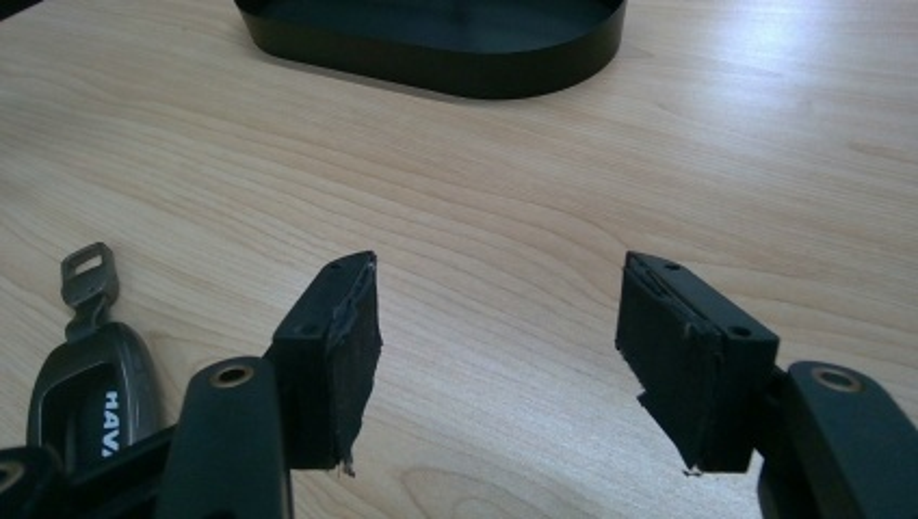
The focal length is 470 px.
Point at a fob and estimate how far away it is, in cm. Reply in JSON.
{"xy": [94, 390], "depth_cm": 17.1}
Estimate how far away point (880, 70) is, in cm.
26.0
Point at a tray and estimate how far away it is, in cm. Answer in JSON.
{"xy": [434, 57], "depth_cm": 27.3}
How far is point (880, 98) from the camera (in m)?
0.245
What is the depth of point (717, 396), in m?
0.069
